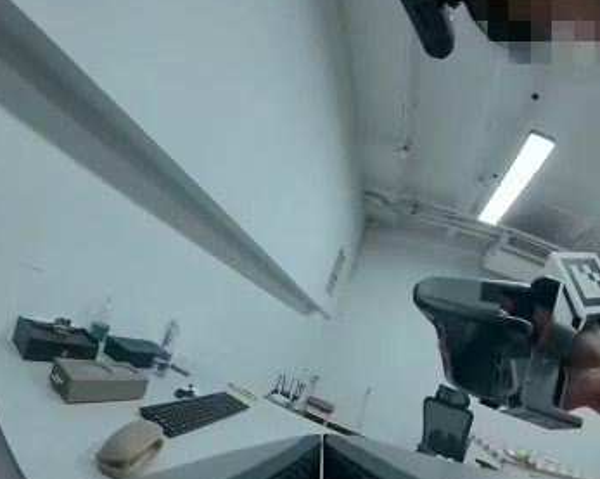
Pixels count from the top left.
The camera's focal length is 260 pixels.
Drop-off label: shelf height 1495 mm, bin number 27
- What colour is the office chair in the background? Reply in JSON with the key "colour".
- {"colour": "black"}
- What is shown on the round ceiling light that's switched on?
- The lit ceiling light is a long rectangle, not round, and it shows only plain white light.
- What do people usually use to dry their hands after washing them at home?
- A towel
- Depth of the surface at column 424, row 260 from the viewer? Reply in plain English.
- The camera sees the surface at column 424, row 260 at a depth of 3.454 m.
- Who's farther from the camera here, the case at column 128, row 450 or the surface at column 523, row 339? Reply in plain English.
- Measured from the camera, the farther of the case at column 128, row 450 and the surface at column 523, row 339 is the case at column 128, row 450.
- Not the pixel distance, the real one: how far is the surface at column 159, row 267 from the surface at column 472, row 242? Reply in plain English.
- The direct distance between the surface at column 159, row 267 and the surface at column 472, row 242 works out to 3.703 m.
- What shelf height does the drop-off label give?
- 1495 mm
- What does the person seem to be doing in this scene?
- Using hand-held grippers at a desk
